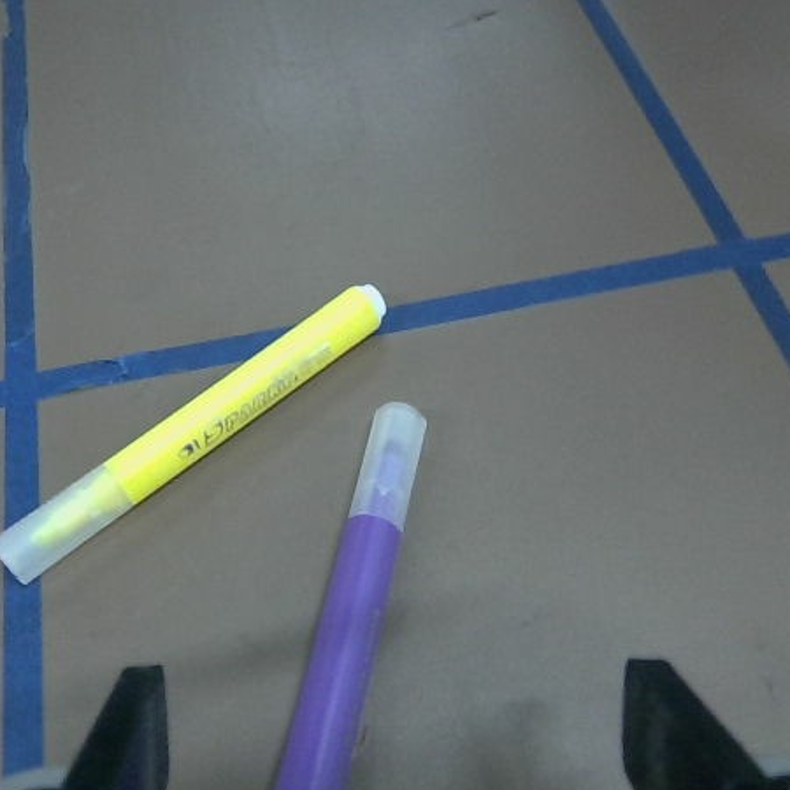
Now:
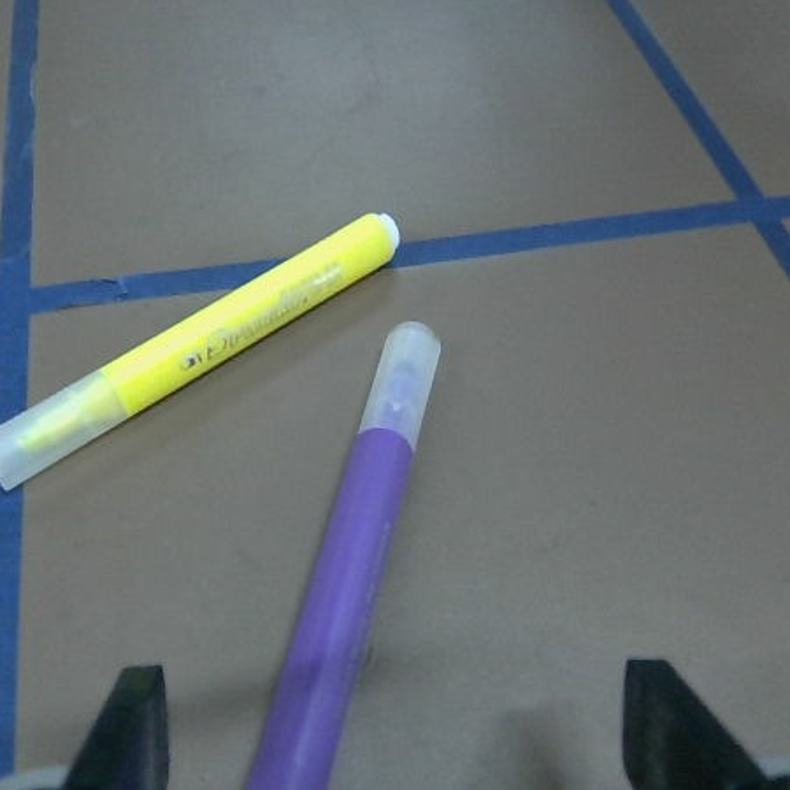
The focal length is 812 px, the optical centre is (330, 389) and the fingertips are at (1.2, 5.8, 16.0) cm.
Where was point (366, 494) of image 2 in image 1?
[356, 579]
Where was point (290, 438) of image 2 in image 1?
[286, 518]
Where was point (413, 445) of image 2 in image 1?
[401, 526]
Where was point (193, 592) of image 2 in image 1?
[201, 677]
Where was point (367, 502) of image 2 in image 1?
[358, 588]
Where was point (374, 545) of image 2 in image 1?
[365, 629]
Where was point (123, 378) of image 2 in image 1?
[126, 471]
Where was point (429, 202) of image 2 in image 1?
[415, 262]
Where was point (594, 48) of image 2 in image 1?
[578, 79]
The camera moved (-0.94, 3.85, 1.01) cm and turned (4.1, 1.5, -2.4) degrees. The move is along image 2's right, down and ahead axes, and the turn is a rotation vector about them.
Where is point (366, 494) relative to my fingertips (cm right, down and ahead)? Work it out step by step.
In image 1: (356, 579)
Lens distortion: small
Corrected for the turn = (356, 579) rotated by (-4.1, -1.5, 2.4) degrees = (326, 642)
Parallax in y = 642 − 494 = 148 px
Pixels from centre = 642 − 389 = 253 px
Depth = (focal length × move down − pixels from centre × move ahead) ÷ parallax = (812 × 3.85 − 253 × 1.01) ÷ 148 = (3126.2 − 255.53) ÷ 148 = 2870.67 ÷ 148 = 19.4 cm
Right of the camera = (x − centre x) × depth ÷ focal length = (366 − 330) × 19.4 ÷ 812 = 0.9 cm
Down from the camera = (y − centre y) × depth ÷ focal length = (494 − 389) × 19.4 ÷ 812 = 2.5 cm
From the fingertips = (right, down, depth) − fingertips = (0.9, 2.5, 19.4) − (1.2, 5.8, 16.0) = (-0.3, -3.3, 3.4) cm
Between the fingers? no
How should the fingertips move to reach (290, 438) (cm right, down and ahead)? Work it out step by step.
In image 1: (286, 518)
Lens distortion: small
Corrected for the turn = (286, 518) rotated by (-4.1, -1.5, 2.4) degrees = (257, 576)
Parallax in y = 576 − 438 = 138 px
Pixels from centre = 576 − 389 = 187 px
Depth = (focal length × move down − pixels from centre × move ahead) ÷ parallax = (812 × 3.85 − 187 × 1.01) ÷ 138 = (3126.2 − 188.87) ÷ 138 = 2937.33 ÷ 138 = 21.3 cm
Right of the camera = (x − centre x) × depth ÷ focal length = (290 − 330) × 21.3 ÷ 812 = -1.0 cm
Down from the camera = (y − centre y) × depth ÷ focal length = (438 − 389) × 21.3 ÷ 812 = 1.3 cm
From the fingertips = (right, down, depth) − fingertips = (-1.0, 1.3, 21.3) − (1.2, 5.8, 16.0) = (-2.2, -4.5, 5.3) cm
Between the fingers? no
